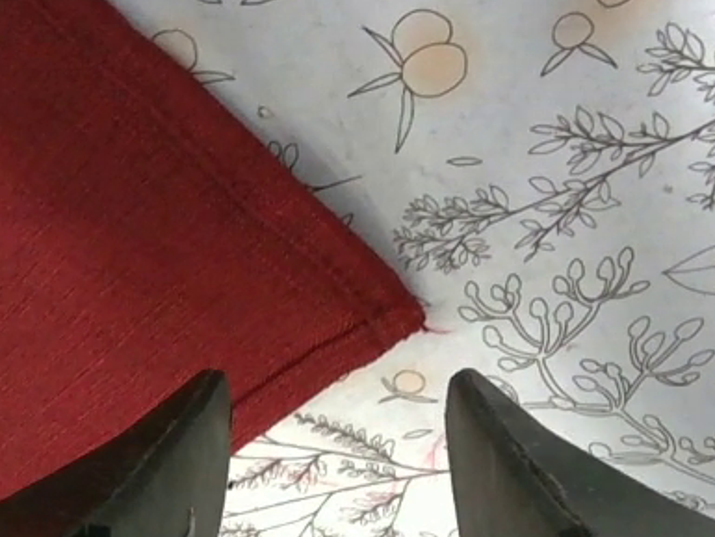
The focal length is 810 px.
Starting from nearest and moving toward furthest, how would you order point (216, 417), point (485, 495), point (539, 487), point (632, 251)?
point (539, 487)
point (485, 495)
point (216, 417)
point (632, 251)

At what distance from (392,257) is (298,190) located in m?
0.023

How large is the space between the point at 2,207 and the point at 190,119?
0.044 metres

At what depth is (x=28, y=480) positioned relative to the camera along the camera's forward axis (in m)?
0.198

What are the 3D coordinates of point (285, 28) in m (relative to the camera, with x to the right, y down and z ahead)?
(-0.012, -0.039, 0.132)

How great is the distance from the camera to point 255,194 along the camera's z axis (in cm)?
14.7

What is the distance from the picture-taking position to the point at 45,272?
0.531 ft

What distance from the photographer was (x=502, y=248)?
153 millimetres

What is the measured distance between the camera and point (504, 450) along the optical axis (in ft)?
0.333

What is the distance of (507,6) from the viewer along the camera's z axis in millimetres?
128

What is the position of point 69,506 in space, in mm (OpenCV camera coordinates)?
(-30, 25, 83)

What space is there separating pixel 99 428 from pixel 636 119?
13.4 centimetres

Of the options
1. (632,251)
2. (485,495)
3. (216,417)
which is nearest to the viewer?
(485,495)

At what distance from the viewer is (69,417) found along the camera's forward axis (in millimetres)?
185

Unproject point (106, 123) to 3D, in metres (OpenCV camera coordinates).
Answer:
(-0.045, -0.026, 0.142)

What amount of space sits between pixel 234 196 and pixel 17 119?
0.135ft

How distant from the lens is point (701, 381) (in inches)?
6.63

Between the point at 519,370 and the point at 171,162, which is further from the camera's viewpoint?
the point at 519,370

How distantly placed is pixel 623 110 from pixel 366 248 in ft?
0.168

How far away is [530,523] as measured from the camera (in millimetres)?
84

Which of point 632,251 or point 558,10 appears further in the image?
point 632,251

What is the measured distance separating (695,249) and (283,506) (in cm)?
11.5
